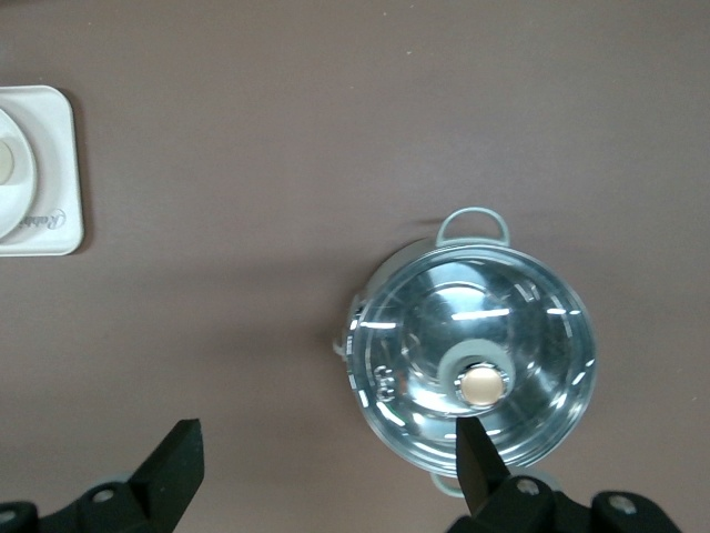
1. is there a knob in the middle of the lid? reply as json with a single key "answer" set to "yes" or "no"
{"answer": "yes"}
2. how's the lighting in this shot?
it's fairly even indoor light, with bright reflections on the shiny glass.
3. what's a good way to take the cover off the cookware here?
grip the center knob and lift straight up
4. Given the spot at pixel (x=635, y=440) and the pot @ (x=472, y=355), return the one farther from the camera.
The spot at pixel (x=635, y=440)
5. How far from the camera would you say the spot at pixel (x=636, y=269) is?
Roughly 532 mm
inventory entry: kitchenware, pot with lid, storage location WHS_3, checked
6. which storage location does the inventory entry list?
WHS_3
